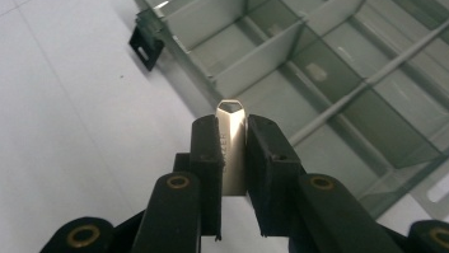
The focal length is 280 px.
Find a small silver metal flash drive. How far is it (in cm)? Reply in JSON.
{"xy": [230, 115], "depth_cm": 9.2}
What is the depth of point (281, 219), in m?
0.07
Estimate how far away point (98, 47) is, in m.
0.20
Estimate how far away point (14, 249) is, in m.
0.16
